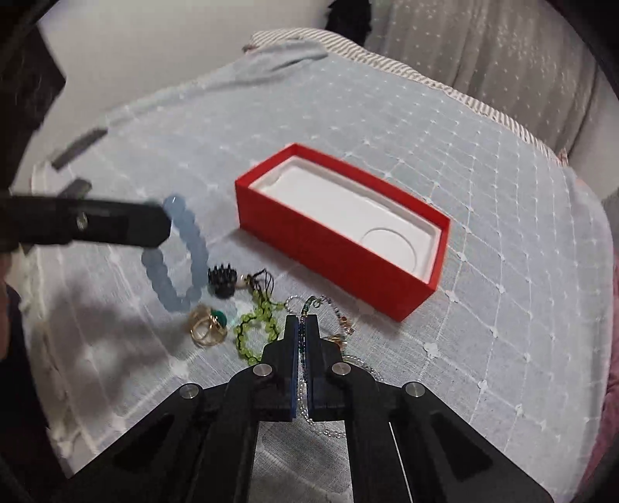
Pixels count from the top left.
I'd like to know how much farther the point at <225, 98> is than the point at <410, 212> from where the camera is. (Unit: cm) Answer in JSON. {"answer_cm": 29.1}
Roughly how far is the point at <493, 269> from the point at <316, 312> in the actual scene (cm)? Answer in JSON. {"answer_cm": 22.7}
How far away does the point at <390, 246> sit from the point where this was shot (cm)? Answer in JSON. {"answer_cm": 17.5}
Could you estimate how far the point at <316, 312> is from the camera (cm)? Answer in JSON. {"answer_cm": 17.4}
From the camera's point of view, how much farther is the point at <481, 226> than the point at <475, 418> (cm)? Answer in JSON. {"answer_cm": 15.3}
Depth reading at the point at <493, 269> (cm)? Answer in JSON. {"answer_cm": 22.3}
